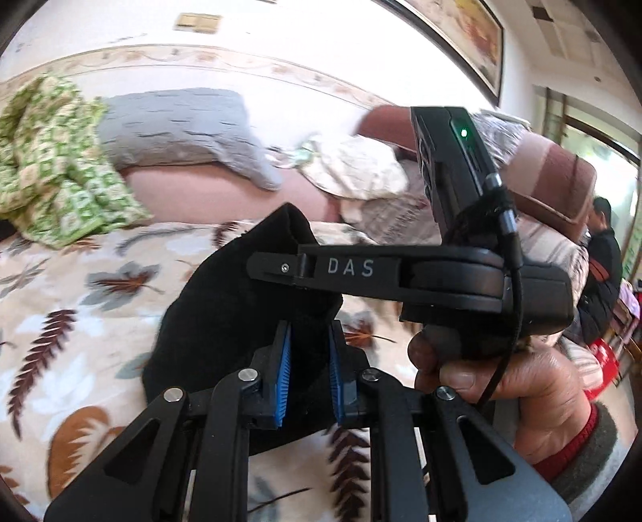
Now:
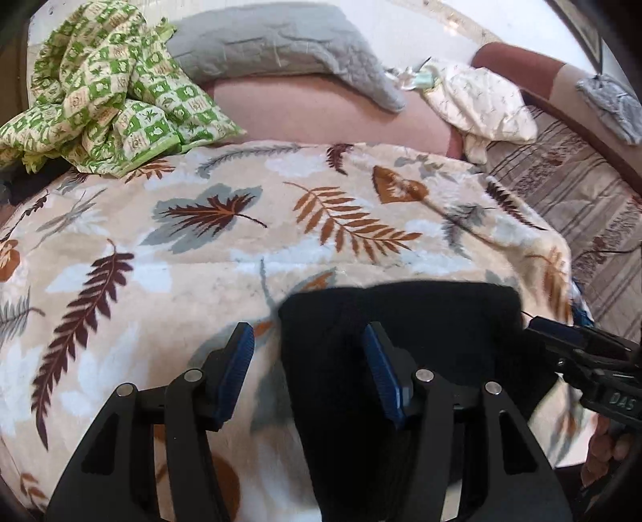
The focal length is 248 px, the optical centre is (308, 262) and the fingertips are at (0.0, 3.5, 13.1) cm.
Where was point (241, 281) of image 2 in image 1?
[146, 328]
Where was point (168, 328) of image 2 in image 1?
[103, 357]
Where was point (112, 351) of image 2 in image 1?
[67, 371]
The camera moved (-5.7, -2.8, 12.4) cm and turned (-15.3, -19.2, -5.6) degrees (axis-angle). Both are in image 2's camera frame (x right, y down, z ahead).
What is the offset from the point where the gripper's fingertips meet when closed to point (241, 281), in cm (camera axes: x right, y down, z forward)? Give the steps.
Same point in image 1: (146, 328)
Lens distortion: too large to triangulate
Depth ≈ 21.8 cm
Right of the camera ≈ -6.1 cm
Down from the camera ≈ 1.7 cm
From the fingertips = (right, down, depth) - fingertips = (-6.1, 1.7, 21.8) - (0.0, 3.5, 13.1) = (-6.1, -1.8, 8.7) cm
Between the fingers? no
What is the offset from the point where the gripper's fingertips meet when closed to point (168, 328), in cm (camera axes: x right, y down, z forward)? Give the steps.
Same point in image 1: (103, 357)
Lens distortion: too large to triangulate
Depth ≈ 17.2 cm
Right of the camera ≈ -11.3 cm
Down from the camera ≈ 5.4 cm
From the fingertips = (right, down, depth) - fingertips = (-11.3, 5.4, 17.2) - (0.0, 3.5, 13.1) = (-11.3, 1.9, 4.1) cm
Between the fingers? no
